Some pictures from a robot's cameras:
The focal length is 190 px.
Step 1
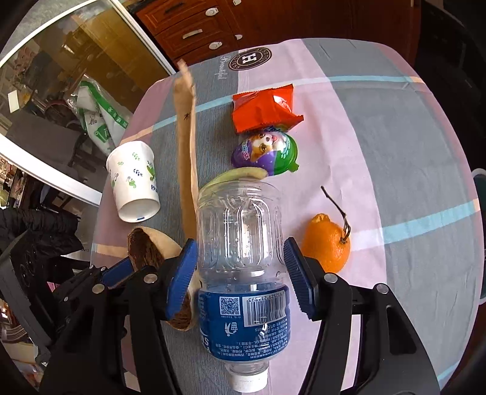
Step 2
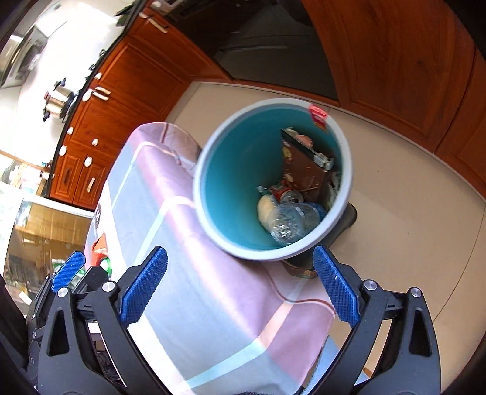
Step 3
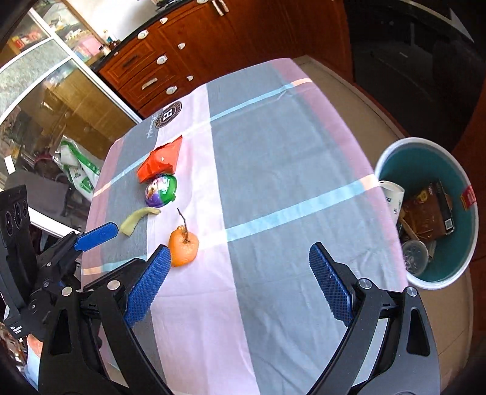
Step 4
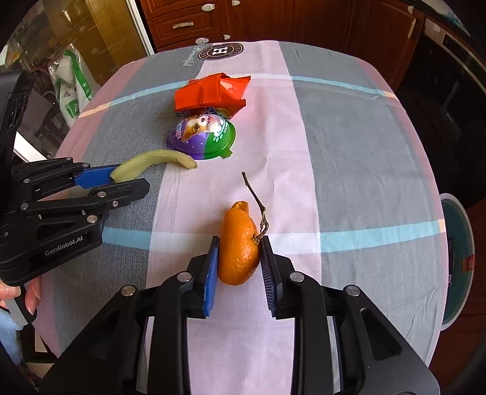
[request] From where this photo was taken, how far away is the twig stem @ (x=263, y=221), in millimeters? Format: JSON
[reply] {"estimate_mm": 134}
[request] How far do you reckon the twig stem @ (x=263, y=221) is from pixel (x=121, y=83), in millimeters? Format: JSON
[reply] {"estimate_mm": 372}
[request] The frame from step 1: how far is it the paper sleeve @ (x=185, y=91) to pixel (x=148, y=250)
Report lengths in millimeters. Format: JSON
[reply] {"estimate_mm": 159}
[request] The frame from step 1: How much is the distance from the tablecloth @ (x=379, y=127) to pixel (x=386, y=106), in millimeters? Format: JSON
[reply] {"estimate_mm": 43}
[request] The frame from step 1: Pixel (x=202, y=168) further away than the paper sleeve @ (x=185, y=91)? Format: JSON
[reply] {"estimate": true}
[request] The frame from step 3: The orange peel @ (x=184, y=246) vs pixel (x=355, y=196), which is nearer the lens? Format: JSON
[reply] {"estimate": "pixel (x=355, y=196)"}
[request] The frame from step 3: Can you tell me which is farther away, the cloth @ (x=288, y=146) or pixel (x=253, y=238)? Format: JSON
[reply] {"estimate": "cloth @ (x=288, y=146)"}
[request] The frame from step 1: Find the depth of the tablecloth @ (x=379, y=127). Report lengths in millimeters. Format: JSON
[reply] {"estimate_mm": 155}
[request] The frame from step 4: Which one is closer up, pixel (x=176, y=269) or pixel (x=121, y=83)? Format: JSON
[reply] {"estimate": "pixel (x=176, y=269)"}
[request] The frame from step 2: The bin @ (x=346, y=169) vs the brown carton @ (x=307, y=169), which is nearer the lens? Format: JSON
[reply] {"estimate": "bin"}
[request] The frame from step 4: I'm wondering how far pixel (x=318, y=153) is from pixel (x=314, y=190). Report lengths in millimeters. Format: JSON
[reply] {"estimate_mm": 39}
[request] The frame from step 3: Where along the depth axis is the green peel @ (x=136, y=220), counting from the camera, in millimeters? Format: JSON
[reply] {"estimate_mm": 266}
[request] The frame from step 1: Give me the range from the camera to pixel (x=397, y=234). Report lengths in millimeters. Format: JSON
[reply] {"estimate_mm": 119}
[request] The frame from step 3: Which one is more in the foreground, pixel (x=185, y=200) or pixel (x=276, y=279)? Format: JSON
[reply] {"estimate": "pixel (x=276, y=279)"}
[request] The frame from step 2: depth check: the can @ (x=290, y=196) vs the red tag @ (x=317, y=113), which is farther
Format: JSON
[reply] {"estimate": "can"}
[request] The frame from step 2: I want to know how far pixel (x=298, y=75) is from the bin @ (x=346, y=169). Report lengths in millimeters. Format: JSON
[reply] {"estimate_mm": 528}
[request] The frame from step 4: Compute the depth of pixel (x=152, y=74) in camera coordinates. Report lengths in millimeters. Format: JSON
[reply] {"estimate_mm": 256}
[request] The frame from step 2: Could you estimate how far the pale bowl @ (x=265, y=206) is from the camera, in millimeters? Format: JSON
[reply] {"estimate_mm": 369}
